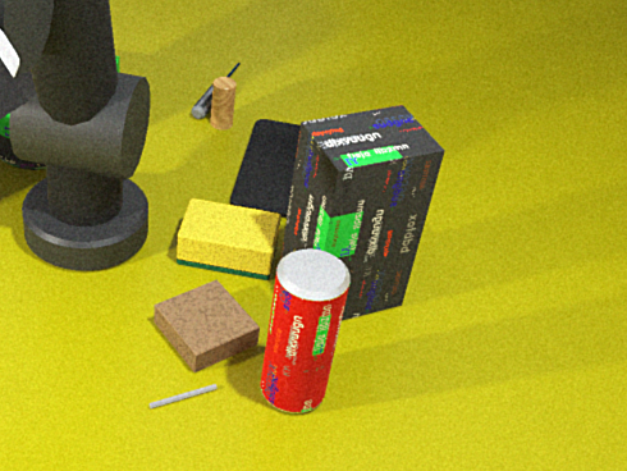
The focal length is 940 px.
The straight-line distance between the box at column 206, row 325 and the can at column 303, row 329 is 12 cm.
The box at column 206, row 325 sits 77 cm from the camera.
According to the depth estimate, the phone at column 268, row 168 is 97 cm from the camera.
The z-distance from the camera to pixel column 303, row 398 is 73 cm.
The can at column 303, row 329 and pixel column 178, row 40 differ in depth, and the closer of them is the can at column 303, row 329.
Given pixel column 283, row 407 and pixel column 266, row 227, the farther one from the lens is pixel column 266, row 227.
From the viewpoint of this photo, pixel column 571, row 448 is 76 cm away.
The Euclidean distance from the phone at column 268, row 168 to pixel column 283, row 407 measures 31 cm.
